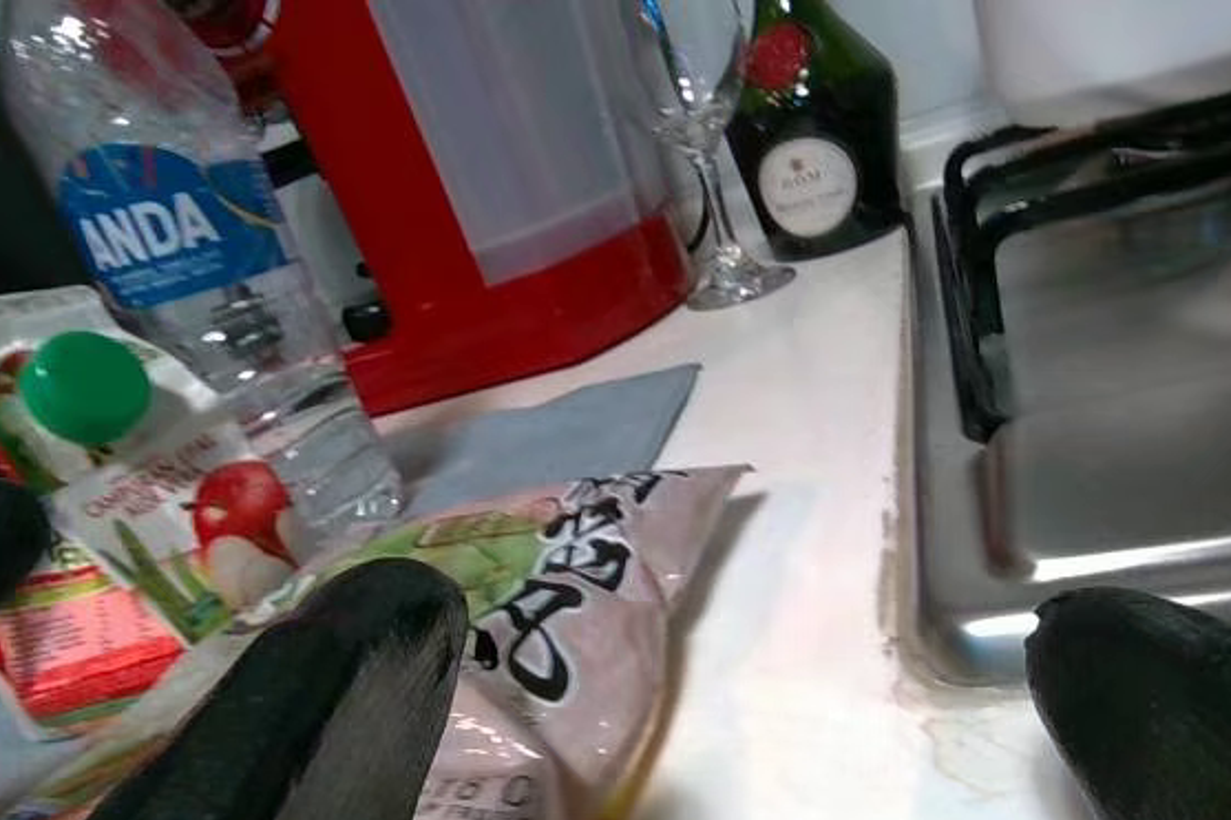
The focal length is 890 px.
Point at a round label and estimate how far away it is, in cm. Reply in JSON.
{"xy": [807, 175], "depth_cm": 47.5}
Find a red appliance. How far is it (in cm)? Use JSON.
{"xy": [478, 133], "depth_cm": 42.4}
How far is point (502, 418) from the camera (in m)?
0.404
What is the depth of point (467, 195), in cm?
43.2
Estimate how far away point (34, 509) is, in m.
0.142
